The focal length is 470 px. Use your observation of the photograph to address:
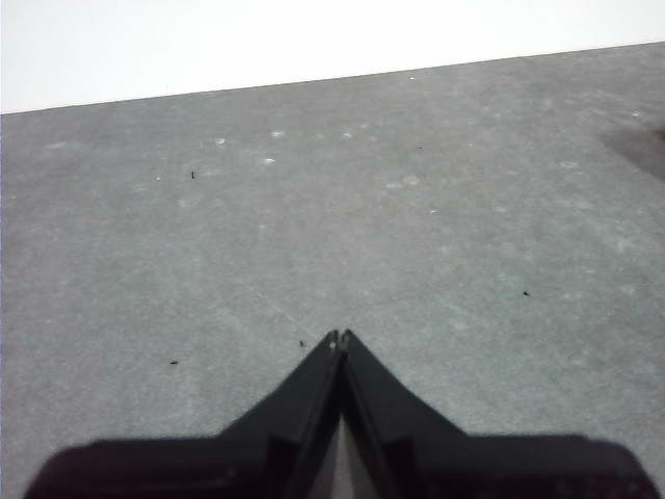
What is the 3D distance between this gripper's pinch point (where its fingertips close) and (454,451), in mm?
79

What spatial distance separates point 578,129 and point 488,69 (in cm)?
25.0

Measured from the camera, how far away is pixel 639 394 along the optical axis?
24.0 centimetres

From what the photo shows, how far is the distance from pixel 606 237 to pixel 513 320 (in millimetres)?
126

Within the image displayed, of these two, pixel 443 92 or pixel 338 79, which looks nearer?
pixel 443 92

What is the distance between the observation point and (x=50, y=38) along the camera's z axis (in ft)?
2.013

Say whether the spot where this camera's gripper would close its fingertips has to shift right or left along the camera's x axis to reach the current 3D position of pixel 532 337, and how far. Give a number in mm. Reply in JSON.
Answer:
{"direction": "right", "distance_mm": 111}

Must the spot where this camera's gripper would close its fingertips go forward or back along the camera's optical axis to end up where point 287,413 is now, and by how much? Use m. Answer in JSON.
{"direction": "back", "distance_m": 0.046}

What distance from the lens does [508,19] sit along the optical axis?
734 mm

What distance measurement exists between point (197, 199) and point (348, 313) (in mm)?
206

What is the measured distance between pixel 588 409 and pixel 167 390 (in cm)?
21.6

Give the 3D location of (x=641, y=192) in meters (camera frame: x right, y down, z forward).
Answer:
(0.256, -0.049, 0.403)

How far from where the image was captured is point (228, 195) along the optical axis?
1.412 ft

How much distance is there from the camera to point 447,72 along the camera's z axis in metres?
0.716

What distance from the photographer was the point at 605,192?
0.406 m

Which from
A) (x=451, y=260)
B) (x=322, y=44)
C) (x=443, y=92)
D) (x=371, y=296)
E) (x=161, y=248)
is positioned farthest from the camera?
(x=322, y=44)

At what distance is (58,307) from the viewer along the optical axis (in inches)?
12.34

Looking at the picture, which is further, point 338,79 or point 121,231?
point 338,79

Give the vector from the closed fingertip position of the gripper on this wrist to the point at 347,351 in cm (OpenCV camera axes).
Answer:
(0.2, -0.2, -1.8)

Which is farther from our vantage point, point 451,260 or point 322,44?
point 322,44

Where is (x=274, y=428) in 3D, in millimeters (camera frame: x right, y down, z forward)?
(-11, 30, 81)

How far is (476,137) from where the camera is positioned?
1.683ft

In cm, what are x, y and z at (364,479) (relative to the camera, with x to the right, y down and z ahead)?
(0.5, 4.5, 9.3)

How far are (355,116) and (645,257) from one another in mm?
360

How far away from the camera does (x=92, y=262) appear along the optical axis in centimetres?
35.3

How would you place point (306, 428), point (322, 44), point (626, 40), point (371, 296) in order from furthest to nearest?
point (626, 40) → point (322, 44) → point (371, 296) → point (306, 428)

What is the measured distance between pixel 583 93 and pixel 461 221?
1.208 ft
